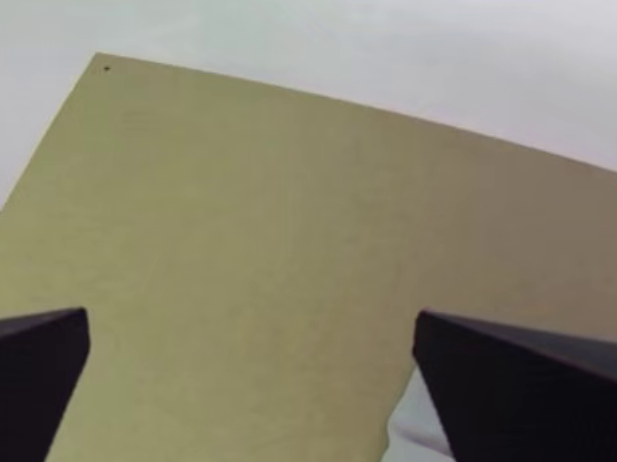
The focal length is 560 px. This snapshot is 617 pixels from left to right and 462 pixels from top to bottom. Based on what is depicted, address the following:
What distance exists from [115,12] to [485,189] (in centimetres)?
44.4

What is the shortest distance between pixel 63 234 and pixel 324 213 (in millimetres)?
232

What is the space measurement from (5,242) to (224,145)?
0.23 m

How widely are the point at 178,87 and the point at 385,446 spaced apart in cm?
41.3

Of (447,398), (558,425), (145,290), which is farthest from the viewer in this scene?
(145,290)

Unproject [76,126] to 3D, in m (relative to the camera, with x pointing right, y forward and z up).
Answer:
(-0.229, 0.511, 0.102)

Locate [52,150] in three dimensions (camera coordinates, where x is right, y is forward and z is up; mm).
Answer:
(-243, 488, 74)

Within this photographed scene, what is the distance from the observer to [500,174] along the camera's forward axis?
590 mm

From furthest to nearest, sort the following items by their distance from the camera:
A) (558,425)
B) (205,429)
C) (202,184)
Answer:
(202,184)
(205,429)
(558,425)

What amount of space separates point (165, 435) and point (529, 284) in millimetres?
353

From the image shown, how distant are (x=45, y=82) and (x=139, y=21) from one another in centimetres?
17.0

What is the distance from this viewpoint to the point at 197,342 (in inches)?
16.10

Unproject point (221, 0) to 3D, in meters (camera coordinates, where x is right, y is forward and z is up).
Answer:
(-0.087, 0.536, 0.238)

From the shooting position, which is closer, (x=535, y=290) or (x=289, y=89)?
(x=535, y=290)

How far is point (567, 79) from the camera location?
0.58 metres

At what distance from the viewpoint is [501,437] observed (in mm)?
79

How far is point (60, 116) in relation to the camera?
1.694ft

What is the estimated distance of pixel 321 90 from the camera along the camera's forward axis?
620 mm

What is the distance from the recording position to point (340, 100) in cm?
61.3

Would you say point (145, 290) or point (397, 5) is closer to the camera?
point (145, 290)

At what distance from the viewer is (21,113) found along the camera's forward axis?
2.206 feet

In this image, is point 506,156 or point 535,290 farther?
point 506,156

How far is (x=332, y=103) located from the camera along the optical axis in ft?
1.98
